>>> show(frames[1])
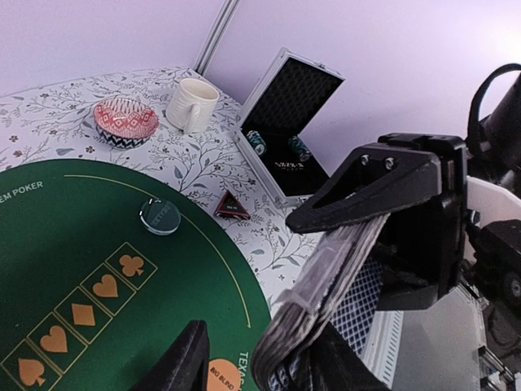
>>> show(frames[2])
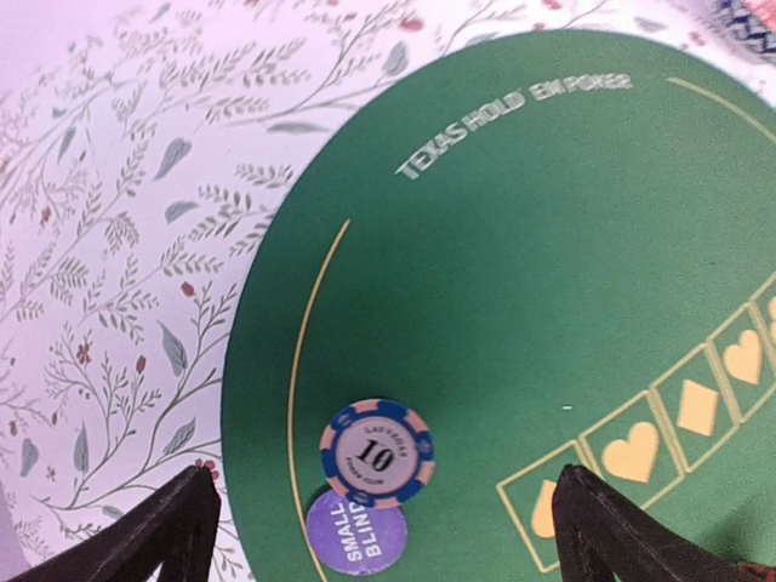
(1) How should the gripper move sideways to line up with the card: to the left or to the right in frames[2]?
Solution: right
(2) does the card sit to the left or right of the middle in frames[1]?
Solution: left
